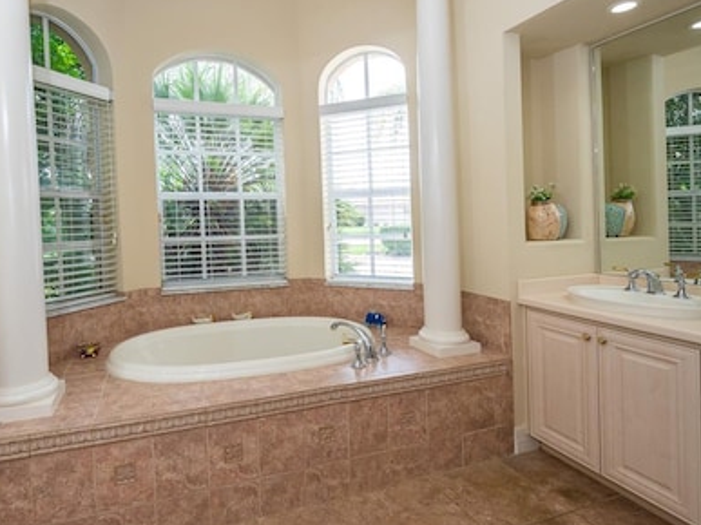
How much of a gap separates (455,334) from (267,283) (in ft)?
4.71

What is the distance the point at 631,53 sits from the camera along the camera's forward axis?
2.46m

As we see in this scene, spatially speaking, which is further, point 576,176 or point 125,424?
point 576,176

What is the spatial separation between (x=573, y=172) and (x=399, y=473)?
6.26 ft

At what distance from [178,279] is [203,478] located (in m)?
1.64

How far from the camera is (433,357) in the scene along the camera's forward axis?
259 centimetres

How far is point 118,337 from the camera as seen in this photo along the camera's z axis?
2933 mm

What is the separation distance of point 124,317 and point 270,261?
42.4 inches

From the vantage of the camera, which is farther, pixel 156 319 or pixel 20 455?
pixel 156 319

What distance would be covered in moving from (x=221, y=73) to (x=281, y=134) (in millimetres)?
622

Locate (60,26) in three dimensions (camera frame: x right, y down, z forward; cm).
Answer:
(-179, -146, 264)

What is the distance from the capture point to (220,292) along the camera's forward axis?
3240 mm

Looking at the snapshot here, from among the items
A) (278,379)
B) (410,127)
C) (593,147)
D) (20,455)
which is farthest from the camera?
(410,127)

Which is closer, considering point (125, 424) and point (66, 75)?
point (125, 424)

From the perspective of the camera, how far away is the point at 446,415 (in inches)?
95.1

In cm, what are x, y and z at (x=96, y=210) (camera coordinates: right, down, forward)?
(-163, -34, 285)

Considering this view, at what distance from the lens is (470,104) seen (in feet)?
8.68

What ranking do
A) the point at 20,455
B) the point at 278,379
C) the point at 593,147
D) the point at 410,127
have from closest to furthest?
the point at 20,455 < the point at 278,379 < the point at 593,147 < the point at 410,127

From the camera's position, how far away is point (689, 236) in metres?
2.28

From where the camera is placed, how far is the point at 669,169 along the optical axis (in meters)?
2.33

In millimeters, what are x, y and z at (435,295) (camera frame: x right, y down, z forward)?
(475, 178, 2666)

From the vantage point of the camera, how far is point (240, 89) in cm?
331

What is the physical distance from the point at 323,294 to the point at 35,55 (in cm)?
236
